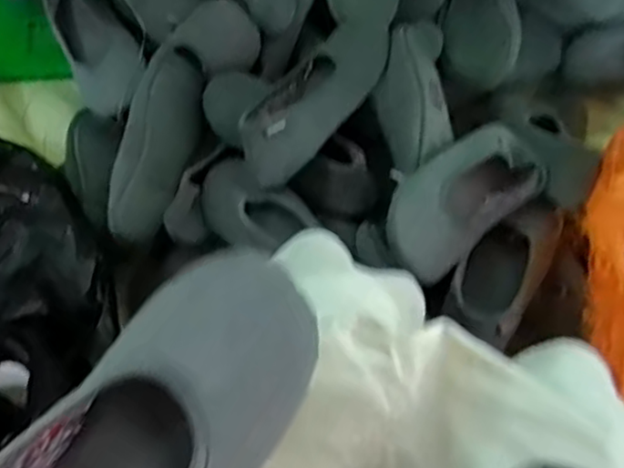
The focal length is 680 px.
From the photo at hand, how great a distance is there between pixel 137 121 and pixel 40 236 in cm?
17.0

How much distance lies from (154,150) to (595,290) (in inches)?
19.26

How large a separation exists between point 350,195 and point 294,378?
45.3cm

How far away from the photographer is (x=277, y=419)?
330 millimetres

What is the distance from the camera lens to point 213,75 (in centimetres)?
83.7

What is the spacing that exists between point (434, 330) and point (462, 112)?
567 mm

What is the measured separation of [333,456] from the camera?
41.3 cm

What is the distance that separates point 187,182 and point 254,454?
0.469m

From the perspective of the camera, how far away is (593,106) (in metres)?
0.980

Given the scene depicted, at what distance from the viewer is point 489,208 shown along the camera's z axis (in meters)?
0.769

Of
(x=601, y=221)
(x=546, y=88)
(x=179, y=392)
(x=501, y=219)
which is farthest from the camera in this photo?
(x=546, y=88)

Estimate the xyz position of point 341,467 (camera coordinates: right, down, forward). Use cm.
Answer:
(1.7, 14.2, 41.9)

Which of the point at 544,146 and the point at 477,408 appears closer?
the point at 477,408

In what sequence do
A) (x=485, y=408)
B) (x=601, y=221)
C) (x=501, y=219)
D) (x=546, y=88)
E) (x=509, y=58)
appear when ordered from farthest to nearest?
(x=546, y=88), (x=509, y=58), (x=501, y=219), (x=601, y=221), (x=485, y=408)

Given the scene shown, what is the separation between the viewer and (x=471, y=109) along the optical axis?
954 mm

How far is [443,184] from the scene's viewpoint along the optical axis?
70.8cm

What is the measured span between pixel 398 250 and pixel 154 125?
32.8 centimetres

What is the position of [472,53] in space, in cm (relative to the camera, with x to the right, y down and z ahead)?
(20.9, -23.7, 90.7)

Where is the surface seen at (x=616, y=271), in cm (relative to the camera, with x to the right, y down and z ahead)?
(27.6, 3.4, 64.2)

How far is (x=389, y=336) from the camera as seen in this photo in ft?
1.402

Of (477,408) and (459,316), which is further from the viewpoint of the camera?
(459,316)

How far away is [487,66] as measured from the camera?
0.899 m

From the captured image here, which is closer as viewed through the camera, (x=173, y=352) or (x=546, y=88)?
(x=173, y=352)
